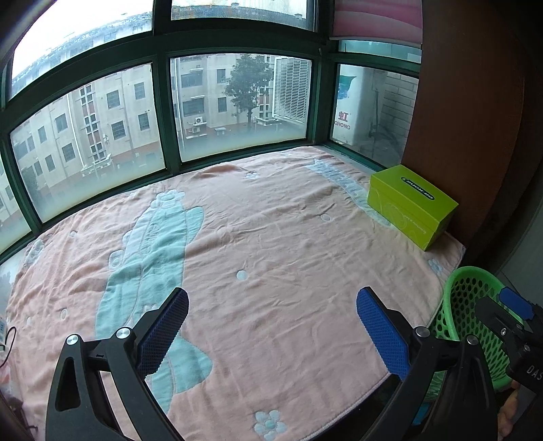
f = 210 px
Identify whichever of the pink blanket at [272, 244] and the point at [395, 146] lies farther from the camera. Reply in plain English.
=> That's the point at [395, 146].
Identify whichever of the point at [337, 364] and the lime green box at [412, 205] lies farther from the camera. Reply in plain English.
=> That's the lime green box at [412, 205].
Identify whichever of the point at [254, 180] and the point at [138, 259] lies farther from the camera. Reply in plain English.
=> That's the point at [254, 180].
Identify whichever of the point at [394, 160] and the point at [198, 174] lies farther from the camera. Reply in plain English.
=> That's the point at [394, 160].
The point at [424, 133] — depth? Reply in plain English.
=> Depth: 39.5 cm.
